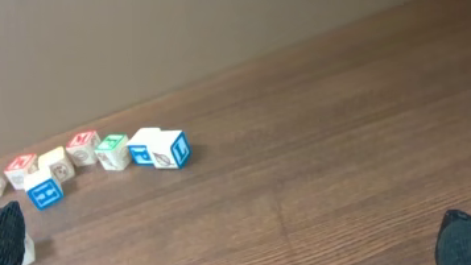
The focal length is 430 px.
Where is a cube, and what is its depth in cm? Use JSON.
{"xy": [112, 153], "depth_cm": 48.1}
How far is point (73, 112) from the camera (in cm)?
62.6
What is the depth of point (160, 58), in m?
0.619
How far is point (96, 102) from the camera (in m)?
0.627
